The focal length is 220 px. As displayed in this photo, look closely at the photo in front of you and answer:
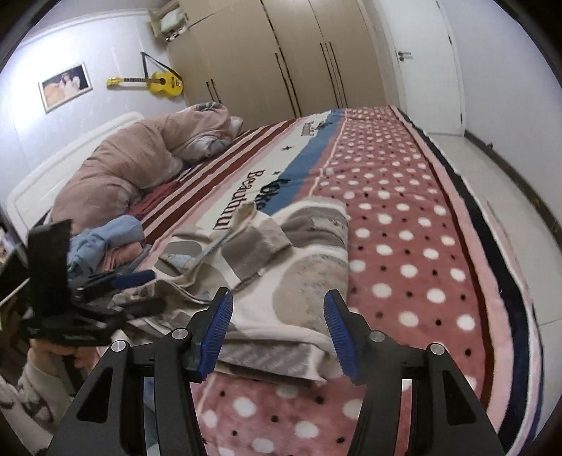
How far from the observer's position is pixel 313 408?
13.6 centimetres

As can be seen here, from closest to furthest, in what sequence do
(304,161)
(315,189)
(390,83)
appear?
(315,189) → (304,161) → (390,83)

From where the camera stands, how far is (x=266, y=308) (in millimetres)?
172

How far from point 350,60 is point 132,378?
217.4 centimetres

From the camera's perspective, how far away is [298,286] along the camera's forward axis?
17.9cm

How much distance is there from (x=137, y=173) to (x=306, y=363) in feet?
3.236

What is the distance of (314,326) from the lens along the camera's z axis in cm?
14.3

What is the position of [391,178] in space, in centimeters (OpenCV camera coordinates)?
(21.9, -11.5, 35.8)

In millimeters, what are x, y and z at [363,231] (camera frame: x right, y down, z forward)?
(117, -10, 273)

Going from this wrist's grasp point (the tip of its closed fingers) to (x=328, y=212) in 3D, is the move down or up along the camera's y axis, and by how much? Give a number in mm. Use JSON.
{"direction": "up", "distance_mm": 67}

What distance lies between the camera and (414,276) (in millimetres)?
194

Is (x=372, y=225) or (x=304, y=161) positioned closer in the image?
(x=372, y=225)

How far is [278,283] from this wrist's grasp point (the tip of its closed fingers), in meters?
0.061

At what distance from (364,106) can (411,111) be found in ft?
2.826

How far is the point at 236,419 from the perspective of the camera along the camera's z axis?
14.4 cm

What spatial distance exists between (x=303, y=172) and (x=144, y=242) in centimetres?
41.5

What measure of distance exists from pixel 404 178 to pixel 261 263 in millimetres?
322

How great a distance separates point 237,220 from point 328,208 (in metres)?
0.109

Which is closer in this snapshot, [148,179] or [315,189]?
[315,189]

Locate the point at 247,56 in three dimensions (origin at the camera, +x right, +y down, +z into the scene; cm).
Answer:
(-27.3, -178.2, 153.6)

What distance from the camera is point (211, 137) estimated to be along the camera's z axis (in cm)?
100.0

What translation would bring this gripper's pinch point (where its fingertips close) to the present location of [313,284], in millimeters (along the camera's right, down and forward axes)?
(30, 2, 47)

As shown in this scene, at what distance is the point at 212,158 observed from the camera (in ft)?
3.441

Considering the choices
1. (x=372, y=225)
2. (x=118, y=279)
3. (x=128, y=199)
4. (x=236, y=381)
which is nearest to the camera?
(x=236, y=381)

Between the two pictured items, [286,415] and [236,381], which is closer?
[286,415]

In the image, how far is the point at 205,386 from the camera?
0.176 metres

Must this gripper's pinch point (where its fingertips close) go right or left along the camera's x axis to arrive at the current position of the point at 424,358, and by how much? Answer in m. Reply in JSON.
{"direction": "right", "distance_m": 0.055}
